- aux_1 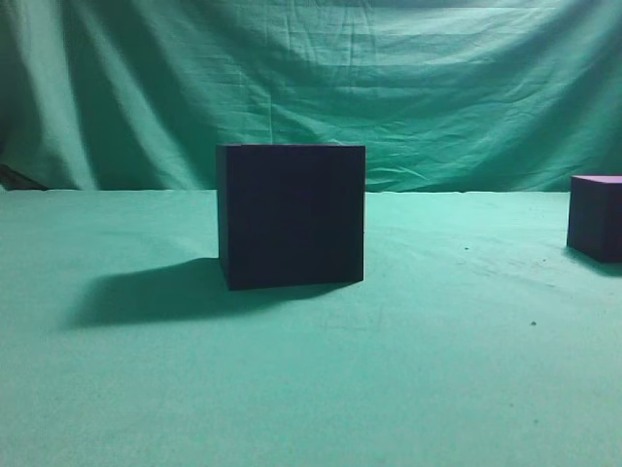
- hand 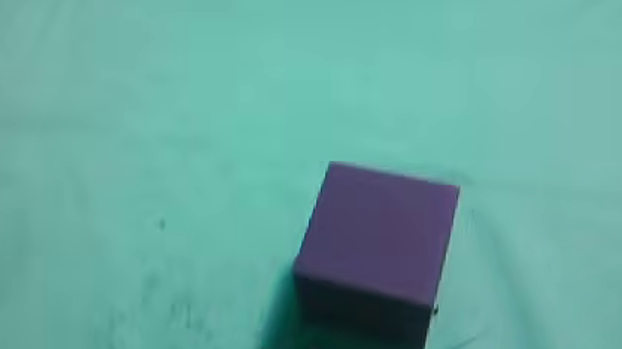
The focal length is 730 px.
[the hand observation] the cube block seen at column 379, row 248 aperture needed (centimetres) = 5
